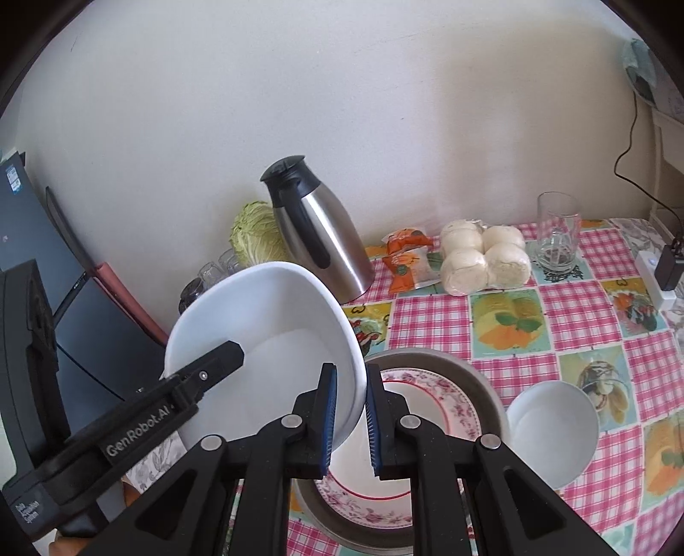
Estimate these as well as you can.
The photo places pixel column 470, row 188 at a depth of 0.472 metres.
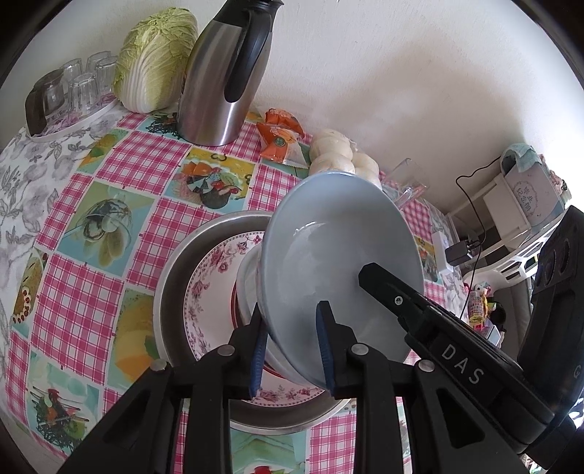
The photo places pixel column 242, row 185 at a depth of 0.330 metres.
